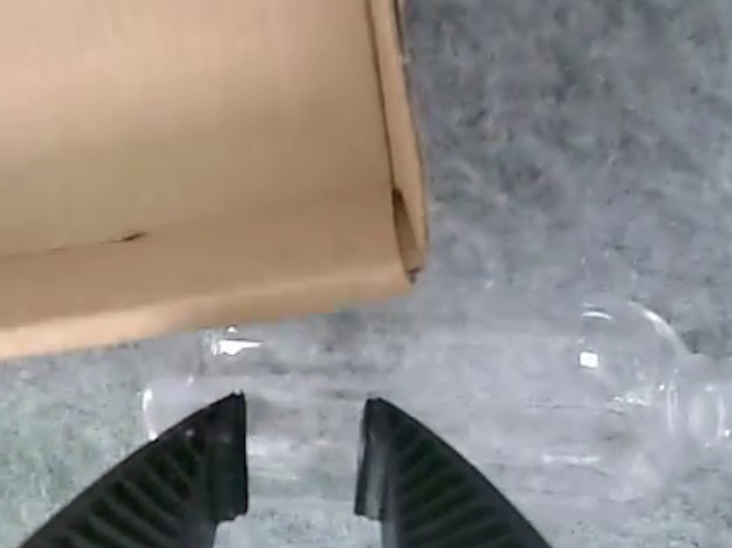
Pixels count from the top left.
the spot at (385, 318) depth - 0.163 metres
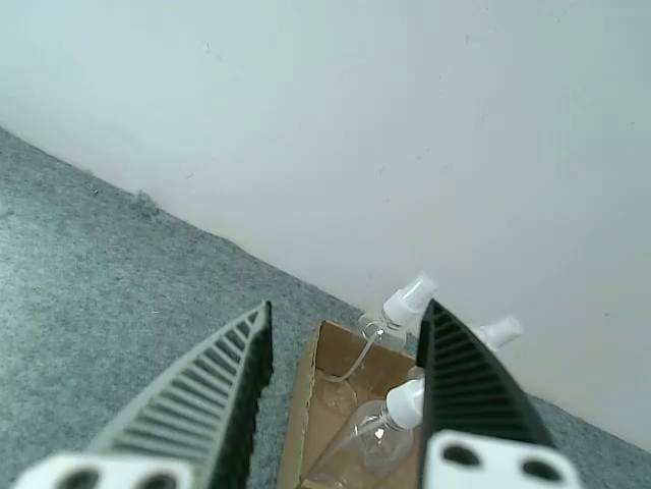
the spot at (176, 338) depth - 0.340 metres
